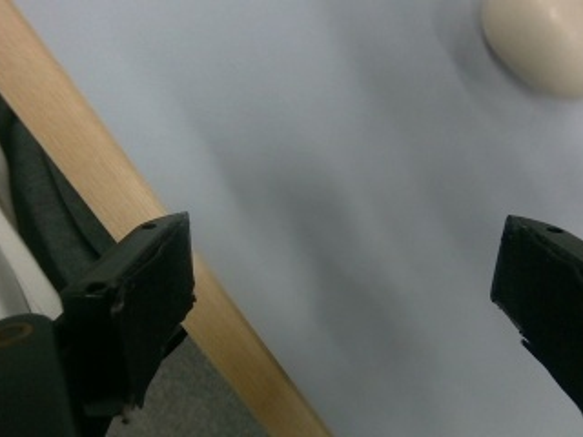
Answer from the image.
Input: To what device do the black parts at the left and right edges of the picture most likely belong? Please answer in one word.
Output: Gripper
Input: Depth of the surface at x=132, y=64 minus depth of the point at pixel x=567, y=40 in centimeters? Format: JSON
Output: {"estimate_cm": 3.1}
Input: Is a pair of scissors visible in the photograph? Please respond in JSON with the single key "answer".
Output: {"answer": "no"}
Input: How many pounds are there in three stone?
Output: Forty-two pounds
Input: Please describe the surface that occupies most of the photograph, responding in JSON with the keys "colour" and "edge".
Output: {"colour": "pale grey", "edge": "light wood"}
